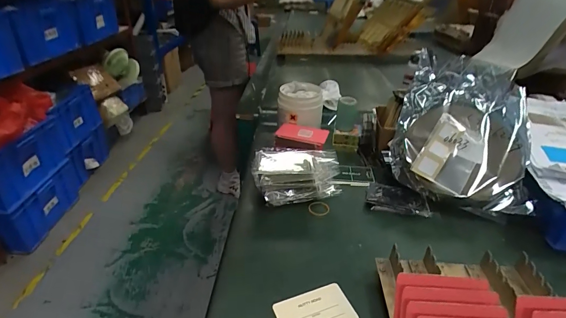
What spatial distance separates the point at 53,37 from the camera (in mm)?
1499

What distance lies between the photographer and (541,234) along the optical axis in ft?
1.56

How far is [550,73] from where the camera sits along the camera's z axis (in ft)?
2.56

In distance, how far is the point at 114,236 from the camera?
150.8 cm

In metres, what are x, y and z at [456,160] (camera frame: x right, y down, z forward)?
(0.271, 0.002, 0.520)

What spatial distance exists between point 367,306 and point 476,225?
0.792ft

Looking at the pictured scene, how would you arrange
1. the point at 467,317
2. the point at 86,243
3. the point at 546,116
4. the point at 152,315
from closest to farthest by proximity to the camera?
the point at 467,317 < the point at 546,116 < the point at 152,315 < the point at 86,243

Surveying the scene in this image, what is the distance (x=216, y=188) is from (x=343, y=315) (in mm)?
1528

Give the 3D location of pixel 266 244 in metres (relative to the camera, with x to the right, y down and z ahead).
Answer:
(-0.023, 0.120, 0.464)

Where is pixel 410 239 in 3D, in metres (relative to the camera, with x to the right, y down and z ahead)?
(0.188, 0.118, 0.488)

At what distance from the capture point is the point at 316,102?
26.52 inches

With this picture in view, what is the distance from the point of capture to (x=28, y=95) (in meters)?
1.35

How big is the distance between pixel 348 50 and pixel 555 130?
0.78m

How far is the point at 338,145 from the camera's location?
2.347 feet

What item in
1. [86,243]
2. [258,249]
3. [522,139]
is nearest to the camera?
[258,249]

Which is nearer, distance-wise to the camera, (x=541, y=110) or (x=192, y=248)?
(x=541, y=110)

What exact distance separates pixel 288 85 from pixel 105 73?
171.3 cm

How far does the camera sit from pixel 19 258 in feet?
4.48

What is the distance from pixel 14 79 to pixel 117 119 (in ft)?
2.69

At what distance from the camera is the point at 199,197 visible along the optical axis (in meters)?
1.75

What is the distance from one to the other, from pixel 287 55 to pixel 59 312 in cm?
121.3

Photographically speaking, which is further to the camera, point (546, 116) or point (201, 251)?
point (201, 251)
